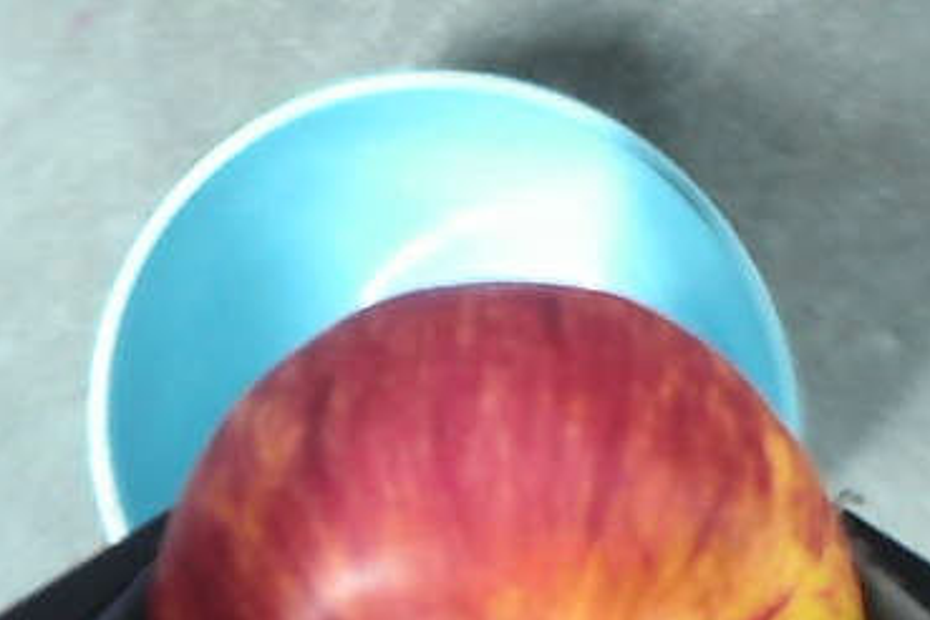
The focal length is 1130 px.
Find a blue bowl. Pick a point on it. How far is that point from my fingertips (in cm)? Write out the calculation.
Where the fingertips would meet: pixel (515, 535), depth ≈ 13.4 cm
Blue bowl: pixel (391, 182), depth ≈ 21.6 cm
Ahead = object depth - fingertip depth = 21.6 - 13.4 = 8.2 cm
Right of the fingertips ≈ -2.4 cm
Down from the fingertips ≈ -5.1 cm
Total distance = √(ahead² + right² + down²) = √(8.2² + (-2.4)² + (-5.1)²) = 10.0 cm
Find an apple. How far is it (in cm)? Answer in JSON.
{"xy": [505, 570], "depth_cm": 8.9}
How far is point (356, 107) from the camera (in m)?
0.184
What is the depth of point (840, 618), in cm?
10.0
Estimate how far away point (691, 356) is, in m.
0.104
